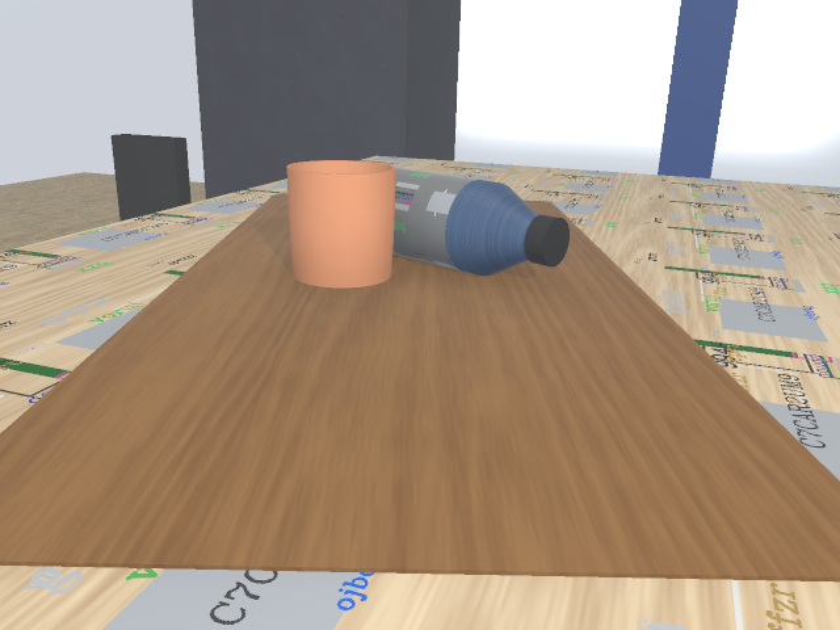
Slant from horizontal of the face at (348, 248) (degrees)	88°
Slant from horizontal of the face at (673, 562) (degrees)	0°
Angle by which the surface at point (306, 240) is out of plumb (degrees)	2°
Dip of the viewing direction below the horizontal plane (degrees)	19°
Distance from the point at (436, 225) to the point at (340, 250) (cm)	7 cm
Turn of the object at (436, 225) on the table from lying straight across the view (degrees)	42°
